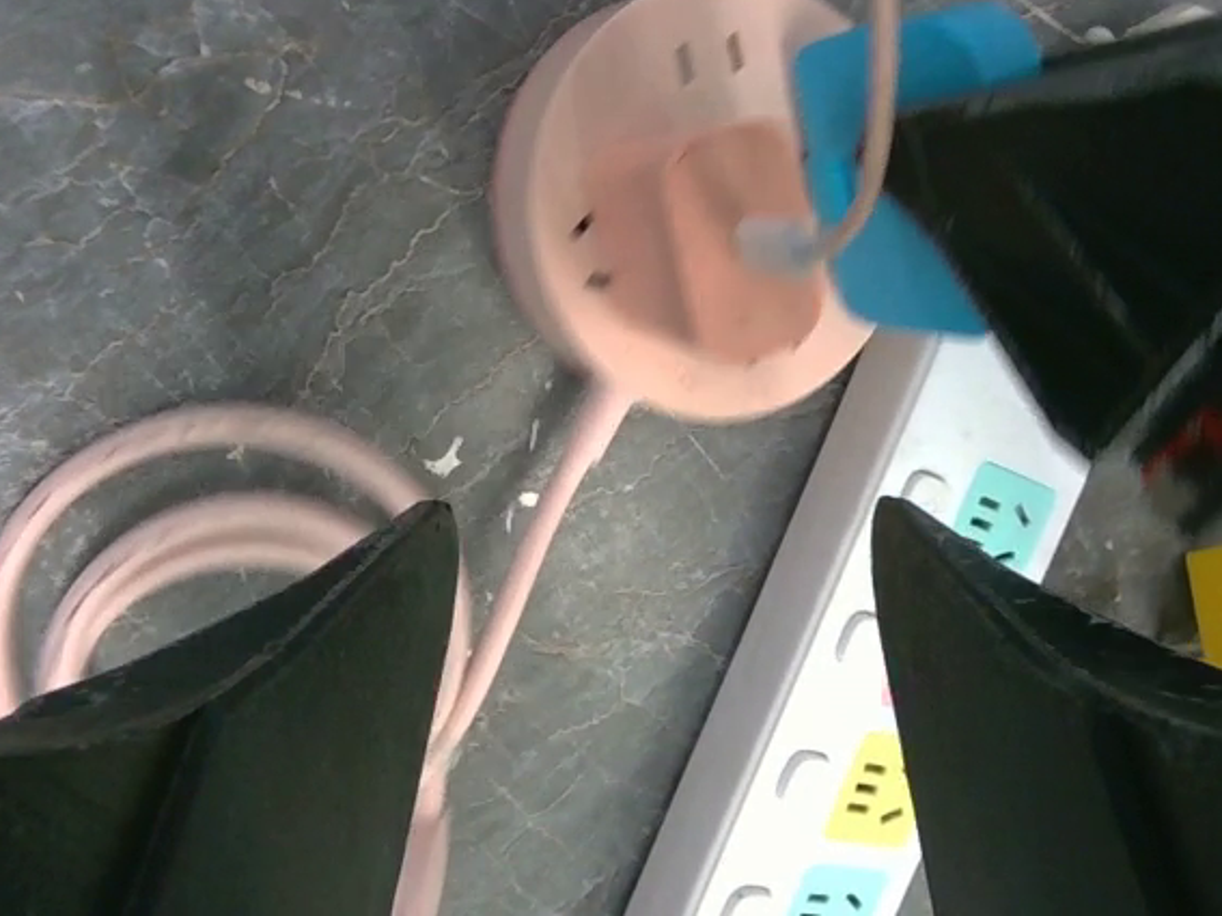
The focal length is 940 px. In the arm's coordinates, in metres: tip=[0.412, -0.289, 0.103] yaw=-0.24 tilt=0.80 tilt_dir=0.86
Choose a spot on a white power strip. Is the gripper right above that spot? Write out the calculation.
White power strip: pixel (787, 839)
Spot straight below the gripper: (506, 416)
Gap right in the image ≈ 0.069 m
Gap up in the image ≈ -0.122 m
Image right, in the arm's axes = (cos(yaw), sin(yaw)) = (cos(-0.24), sin(-0.24)) = (0.971, -0.238)
Image up, in the arm's axes = (-sin(yaw), cos(yaw)) = (0.238, 0.971)
Move = gap right · image right + gap up · image up = 0.069 · (0.971, -0.238) + (-0.122) · (0.238, 0.971) = (0.038, -0.135) m
Goal = tip + move = (0.412, -0.289) + (0.038, -0.135) = (0.450, -0.424) m
Distance to move = √(0.038² + (-0.135)²) = 0.140 m
Lined up (within 0.02 m)? 0.140 ≥ 0.02, so no
